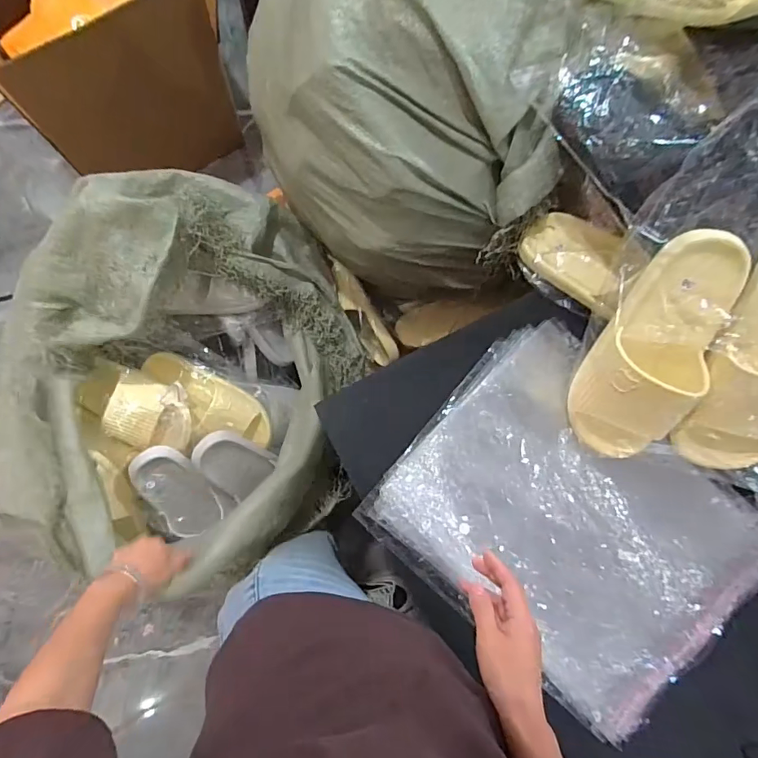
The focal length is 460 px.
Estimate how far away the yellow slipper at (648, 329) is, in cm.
48.1
